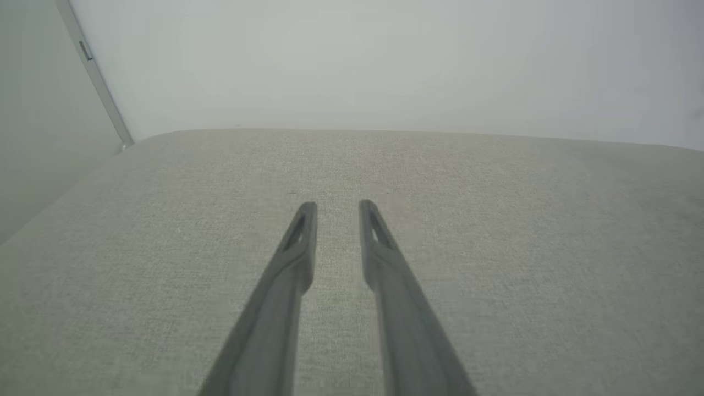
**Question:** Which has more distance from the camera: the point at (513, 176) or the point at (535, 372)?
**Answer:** The point at (513, 176) is farther.

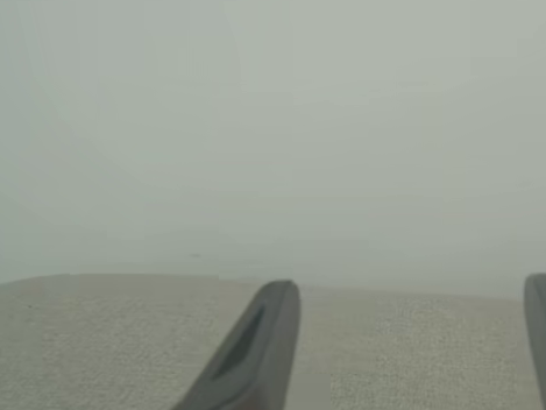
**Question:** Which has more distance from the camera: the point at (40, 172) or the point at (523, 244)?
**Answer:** The point at (40, 172) is farther.

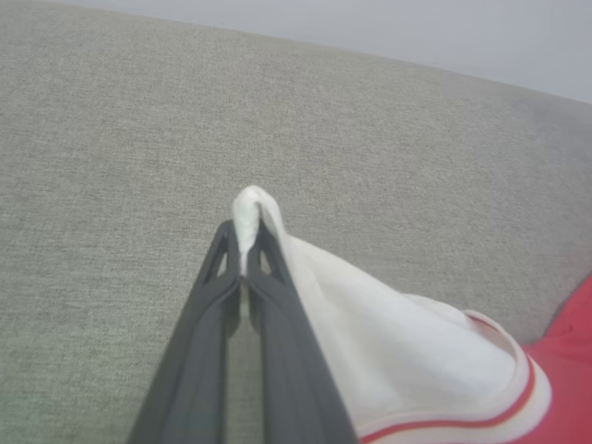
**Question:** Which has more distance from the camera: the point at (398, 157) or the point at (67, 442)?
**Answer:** The point at (398, 157) is farther.

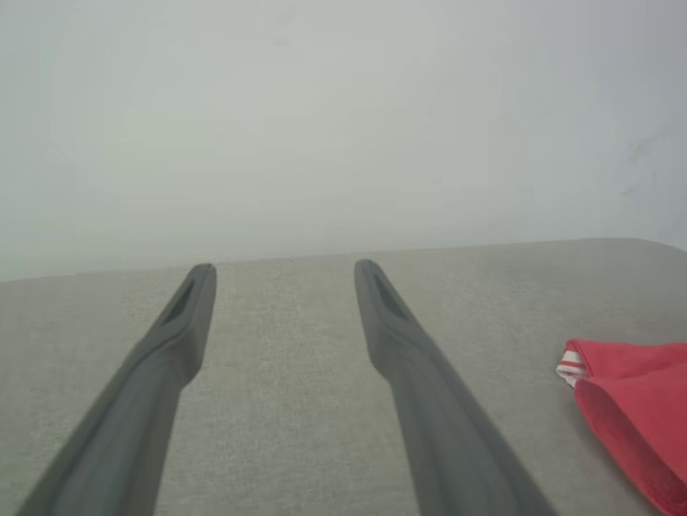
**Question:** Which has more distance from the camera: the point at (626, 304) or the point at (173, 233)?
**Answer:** The point at (173, 233) is farther.

